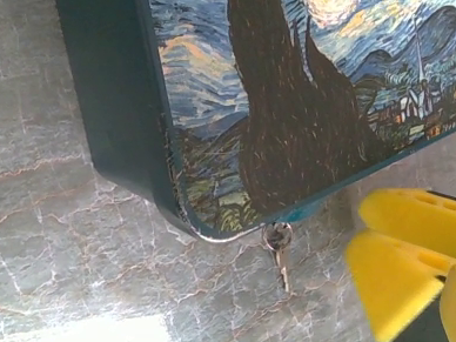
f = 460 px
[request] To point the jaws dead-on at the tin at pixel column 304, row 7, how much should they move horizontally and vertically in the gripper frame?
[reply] Right by 0.026 m and up by 0.042 m.
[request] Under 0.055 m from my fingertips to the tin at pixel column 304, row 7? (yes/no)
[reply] No.
